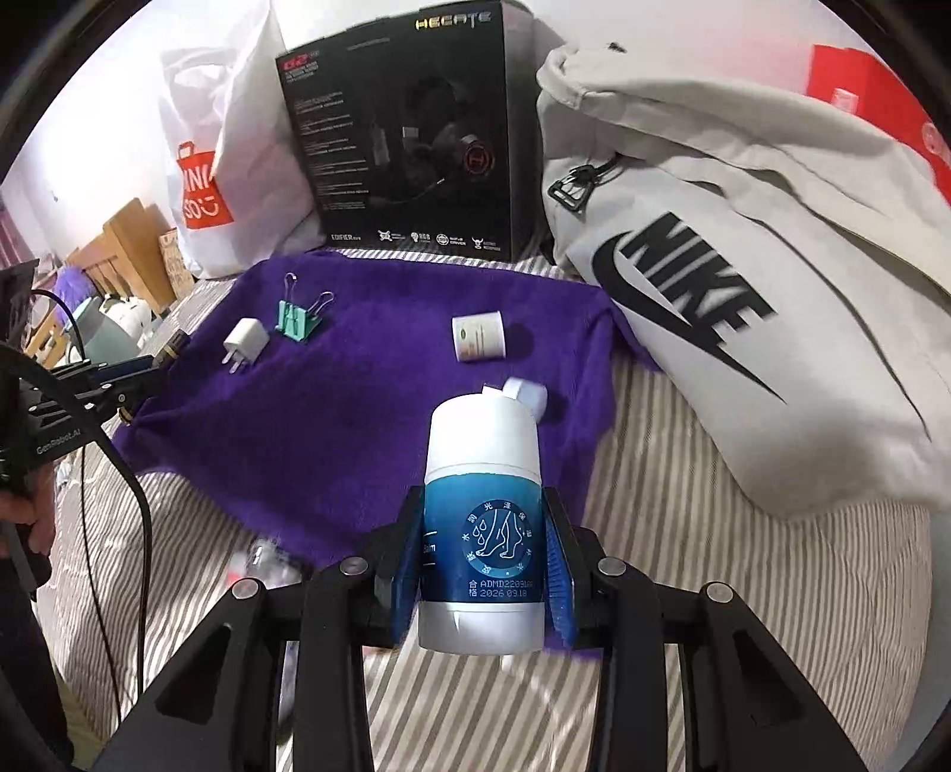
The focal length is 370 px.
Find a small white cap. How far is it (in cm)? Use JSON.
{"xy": [476, 432], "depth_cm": 10.2}
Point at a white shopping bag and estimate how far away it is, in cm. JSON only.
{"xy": [239, 191], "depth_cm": 25.0}
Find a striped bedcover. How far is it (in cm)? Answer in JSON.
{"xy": [463, 708], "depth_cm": 12.9}
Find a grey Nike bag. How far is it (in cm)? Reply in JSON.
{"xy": [764, 237], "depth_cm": 12.2}
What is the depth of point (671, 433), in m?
0.205
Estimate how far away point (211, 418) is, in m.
0.233
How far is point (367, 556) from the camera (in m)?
0.078
